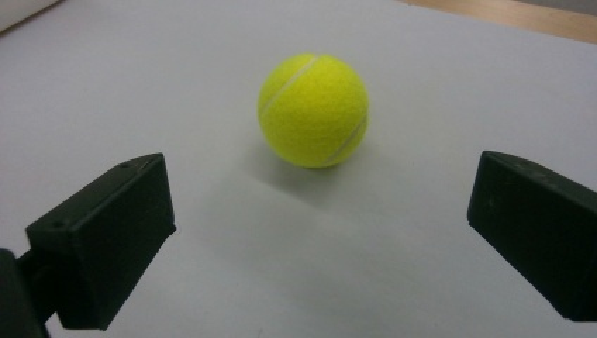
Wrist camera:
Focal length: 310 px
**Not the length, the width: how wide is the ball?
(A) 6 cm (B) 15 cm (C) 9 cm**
(A) 6 cm

